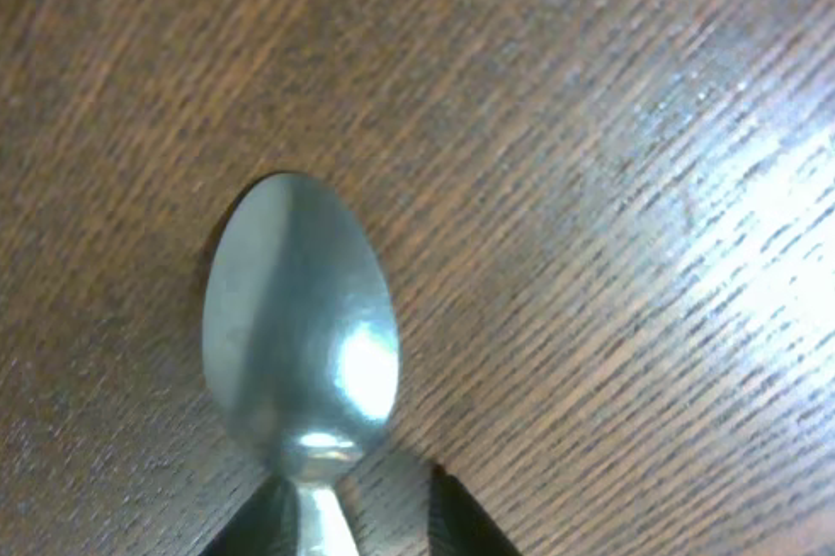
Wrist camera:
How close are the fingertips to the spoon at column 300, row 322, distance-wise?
35 millimeters.

